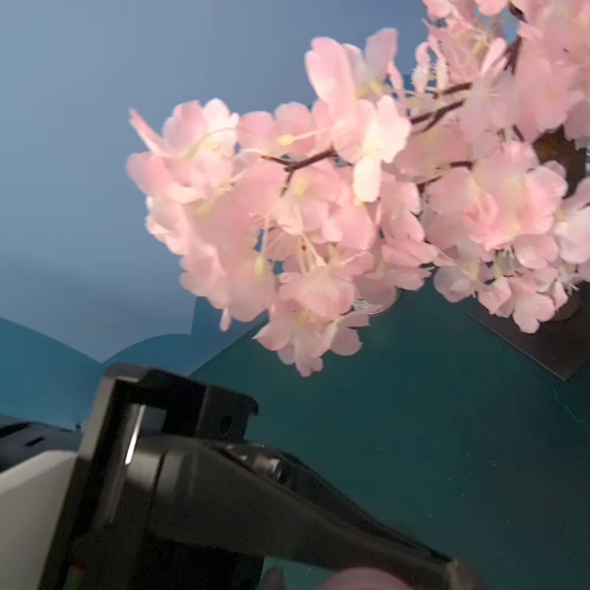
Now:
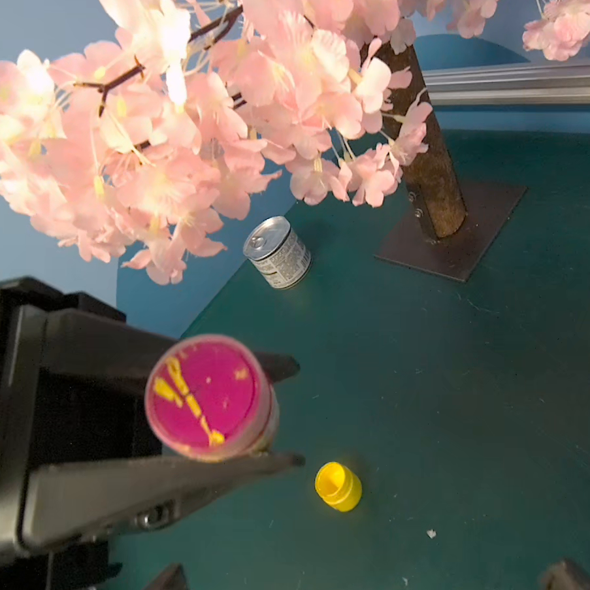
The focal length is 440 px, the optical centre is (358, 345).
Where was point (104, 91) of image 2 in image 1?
[290, 170]
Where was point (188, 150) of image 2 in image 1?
[360, 252]
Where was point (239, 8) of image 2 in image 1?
[450, 107]
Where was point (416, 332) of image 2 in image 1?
[500, 418]
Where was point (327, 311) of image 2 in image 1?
[408, 358]
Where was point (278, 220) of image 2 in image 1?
hidden
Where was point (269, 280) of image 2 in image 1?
hidden
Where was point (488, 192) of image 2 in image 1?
out of view
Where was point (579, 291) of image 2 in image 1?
out of view
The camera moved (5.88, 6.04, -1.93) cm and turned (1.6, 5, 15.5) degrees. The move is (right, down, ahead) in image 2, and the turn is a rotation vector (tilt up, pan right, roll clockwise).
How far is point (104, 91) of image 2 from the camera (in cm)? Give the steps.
In image 1: (290, 170)
Lens distortion: small, but non-square pixels can throw off triangulation
Depth by eye ≈ 21.5 cm
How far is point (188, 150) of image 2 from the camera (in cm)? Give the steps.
In image 1: (360, 252)
Lens distortion: small, but non-square pixels can throw off triangulation
Depth by eye ≈ 22.8 cm
